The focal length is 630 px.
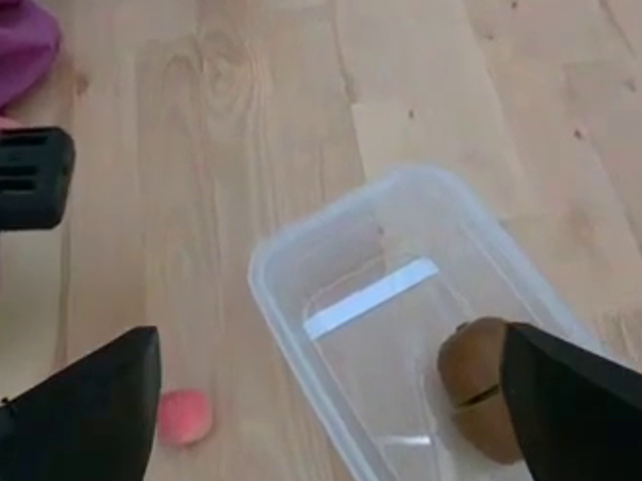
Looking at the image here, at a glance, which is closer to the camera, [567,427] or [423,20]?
[567,427]

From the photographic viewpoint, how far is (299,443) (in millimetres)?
324

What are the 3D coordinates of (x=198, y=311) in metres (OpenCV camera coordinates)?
(-0.070, 0.041, 0.356)

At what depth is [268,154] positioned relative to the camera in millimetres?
401

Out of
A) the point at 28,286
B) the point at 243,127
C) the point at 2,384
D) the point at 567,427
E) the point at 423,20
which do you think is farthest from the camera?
the point at 423,20

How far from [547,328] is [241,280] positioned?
16.5cm

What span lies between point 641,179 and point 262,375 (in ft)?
0.81

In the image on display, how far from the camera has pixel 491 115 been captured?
408mm

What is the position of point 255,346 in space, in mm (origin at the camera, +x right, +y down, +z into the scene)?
(-37, 59, 346)

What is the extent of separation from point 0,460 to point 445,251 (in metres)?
0.33

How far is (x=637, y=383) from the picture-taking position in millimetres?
84

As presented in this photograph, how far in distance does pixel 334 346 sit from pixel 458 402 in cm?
7.6

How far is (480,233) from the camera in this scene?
31.7cm

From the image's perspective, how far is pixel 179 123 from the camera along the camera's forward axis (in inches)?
16.29

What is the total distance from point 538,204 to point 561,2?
16.2 cm

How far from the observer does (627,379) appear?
85 millimetres

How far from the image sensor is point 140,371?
0.09 meters

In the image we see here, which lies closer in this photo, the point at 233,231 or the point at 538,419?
the point at 538,419

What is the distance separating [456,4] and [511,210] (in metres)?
0.17

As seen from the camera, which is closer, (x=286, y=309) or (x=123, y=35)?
(x=286, y=309)

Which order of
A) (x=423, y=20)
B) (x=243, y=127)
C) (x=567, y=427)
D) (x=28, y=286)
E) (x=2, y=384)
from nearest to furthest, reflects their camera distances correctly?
(x=567, y=427), (x=2, y=384), (x=28, y=286), (x=243, y=127), (x=423, y=20)

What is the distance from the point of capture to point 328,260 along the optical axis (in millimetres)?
367

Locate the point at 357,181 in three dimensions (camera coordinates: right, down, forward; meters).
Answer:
(0.022, -0.036, 0.390)
